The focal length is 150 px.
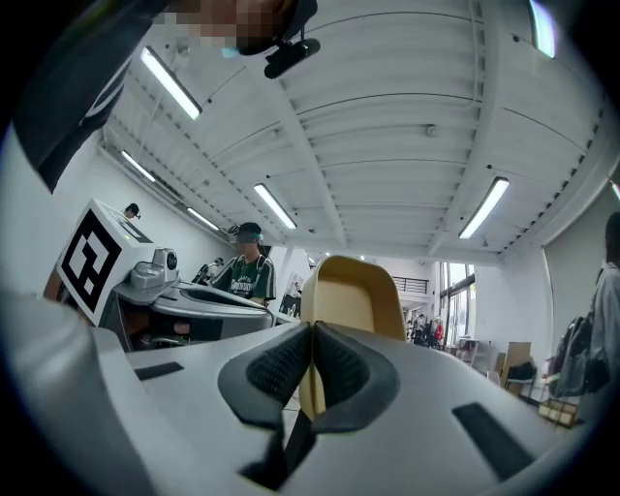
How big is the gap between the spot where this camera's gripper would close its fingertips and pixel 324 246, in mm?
3885

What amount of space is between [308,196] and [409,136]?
1.852 meters

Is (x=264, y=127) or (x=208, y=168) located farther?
(x=208, y=168)

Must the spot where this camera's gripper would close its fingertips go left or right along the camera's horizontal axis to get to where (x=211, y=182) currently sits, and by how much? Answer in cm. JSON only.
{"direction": "left", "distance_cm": 238.3}

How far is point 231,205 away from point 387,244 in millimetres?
4241

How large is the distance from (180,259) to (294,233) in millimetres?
4005

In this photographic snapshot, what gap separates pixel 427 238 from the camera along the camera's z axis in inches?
104.92

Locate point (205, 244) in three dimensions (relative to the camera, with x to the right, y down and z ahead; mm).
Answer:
(-3939, -204, 4710)

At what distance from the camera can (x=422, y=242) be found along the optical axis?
284.3 cm

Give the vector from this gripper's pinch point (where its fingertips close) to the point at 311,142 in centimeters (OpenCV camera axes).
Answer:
(-1.6, -143.8, 154.9)

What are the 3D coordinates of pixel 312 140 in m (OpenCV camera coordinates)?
(-0.011, -1.391, 1.624)

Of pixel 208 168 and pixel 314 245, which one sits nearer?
pixel 208 168

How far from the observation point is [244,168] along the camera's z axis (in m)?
2.321

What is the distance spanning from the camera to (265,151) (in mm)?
1927

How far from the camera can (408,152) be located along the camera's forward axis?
1.374 meters

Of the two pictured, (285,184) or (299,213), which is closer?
(285,184)

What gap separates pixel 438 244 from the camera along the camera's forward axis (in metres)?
2.397

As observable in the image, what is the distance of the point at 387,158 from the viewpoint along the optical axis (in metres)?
1.546

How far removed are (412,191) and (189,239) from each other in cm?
625.2

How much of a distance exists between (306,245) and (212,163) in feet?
10.001

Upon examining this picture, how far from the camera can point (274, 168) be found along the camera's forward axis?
2199 mm

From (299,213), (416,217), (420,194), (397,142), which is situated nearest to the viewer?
(397,142)

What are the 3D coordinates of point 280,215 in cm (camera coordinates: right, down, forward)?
(-65.4, -69.1, 285.6)

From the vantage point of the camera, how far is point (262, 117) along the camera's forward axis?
142.9 centimetres

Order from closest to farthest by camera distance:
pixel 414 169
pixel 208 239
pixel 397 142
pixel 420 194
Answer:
pixel 397 142 < pixel 414 169 < pixel 420 194 < pixel 208 239

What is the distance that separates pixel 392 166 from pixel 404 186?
0.395 m
